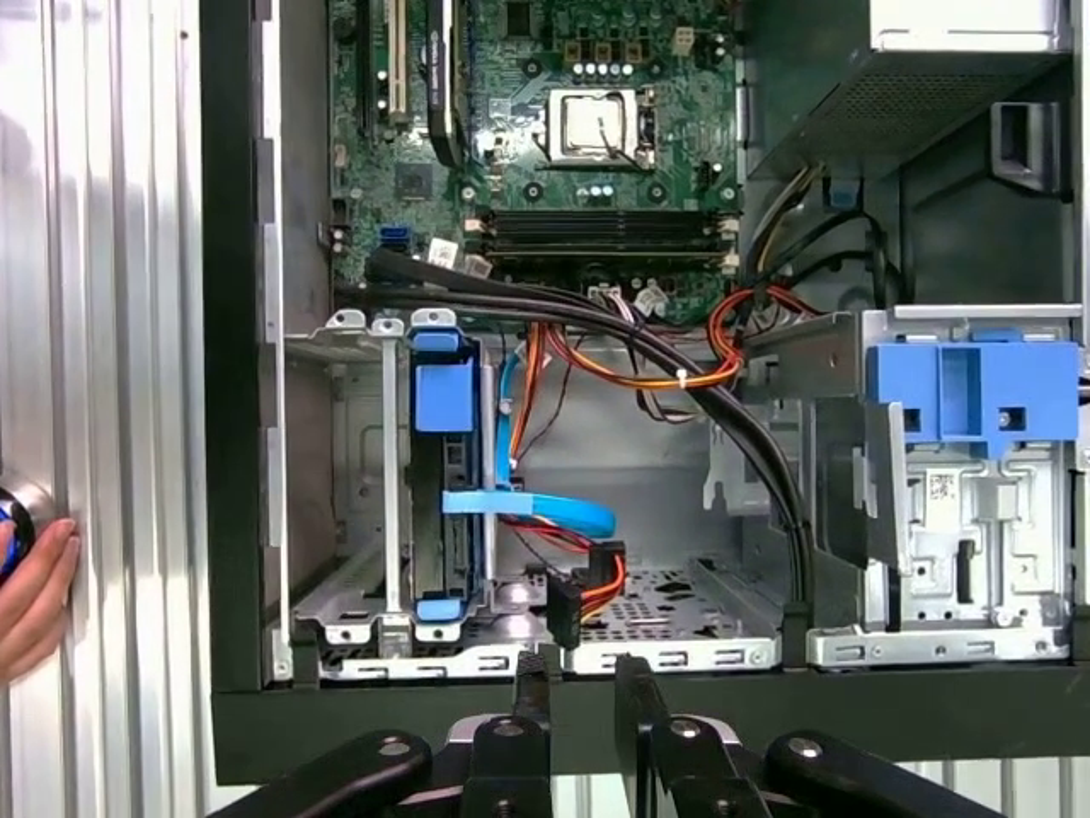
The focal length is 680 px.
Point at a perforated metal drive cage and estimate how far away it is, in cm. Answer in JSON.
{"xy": [682, 614], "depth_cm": 32.0}
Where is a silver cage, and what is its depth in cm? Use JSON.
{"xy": [1003, 573], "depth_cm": 26.7}
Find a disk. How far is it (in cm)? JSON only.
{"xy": [441, 496], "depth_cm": 26.7}
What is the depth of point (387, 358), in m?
0.264
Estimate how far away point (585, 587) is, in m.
0.267
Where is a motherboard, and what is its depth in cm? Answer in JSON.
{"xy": [562, 101], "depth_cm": 39.7}
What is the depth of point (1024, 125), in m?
0.272
